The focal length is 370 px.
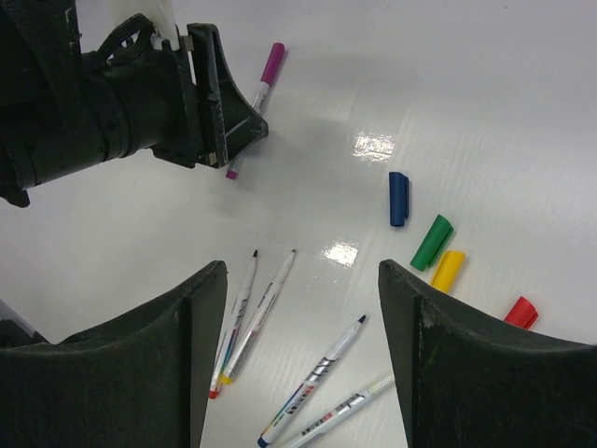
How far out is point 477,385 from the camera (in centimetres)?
6.4

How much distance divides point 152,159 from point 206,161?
180mm

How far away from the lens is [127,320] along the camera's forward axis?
0.286 feet

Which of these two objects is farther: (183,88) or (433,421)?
(183,88)

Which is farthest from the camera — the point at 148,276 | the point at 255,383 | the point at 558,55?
the point at 148,276

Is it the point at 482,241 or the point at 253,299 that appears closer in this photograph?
the point at 482,241

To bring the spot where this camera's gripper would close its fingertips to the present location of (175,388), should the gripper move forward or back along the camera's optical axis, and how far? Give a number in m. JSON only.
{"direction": "back", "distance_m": 0.059}

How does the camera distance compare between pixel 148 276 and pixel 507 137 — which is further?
pixel 148 276

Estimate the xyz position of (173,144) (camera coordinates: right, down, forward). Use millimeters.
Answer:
(-98, -63, 273)

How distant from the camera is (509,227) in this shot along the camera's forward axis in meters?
0.245

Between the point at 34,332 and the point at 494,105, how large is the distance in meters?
0.566

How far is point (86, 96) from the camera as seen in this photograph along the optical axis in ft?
0.677

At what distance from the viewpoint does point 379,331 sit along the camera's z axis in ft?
0.889

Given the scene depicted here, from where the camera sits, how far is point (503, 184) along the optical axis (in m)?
0.252

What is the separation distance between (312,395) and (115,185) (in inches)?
13.34

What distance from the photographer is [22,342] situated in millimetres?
455

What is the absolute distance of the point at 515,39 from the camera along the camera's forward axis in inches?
10.49

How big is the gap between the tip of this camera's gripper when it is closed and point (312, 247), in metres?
0.159

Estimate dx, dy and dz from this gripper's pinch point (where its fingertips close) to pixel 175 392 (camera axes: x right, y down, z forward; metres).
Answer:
(-0.031, 0.025, -0.059)

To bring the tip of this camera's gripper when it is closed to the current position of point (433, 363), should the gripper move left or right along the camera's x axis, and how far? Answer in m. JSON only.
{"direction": "right", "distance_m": 0.032}

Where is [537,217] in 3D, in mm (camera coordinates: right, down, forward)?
(154, -7, 239)

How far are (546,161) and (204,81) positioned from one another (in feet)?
0.781

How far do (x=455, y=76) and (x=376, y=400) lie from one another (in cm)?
25.1

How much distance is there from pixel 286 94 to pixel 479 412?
333 millimetres

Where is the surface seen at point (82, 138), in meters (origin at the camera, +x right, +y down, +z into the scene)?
(-0.127, -0.052, 0.207)

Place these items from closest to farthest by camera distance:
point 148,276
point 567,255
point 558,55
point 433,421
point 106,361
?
point 106,361
point 433,421
point 567,255
point 558,55
point 148,276

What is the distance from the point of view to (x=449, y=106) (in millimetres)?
279
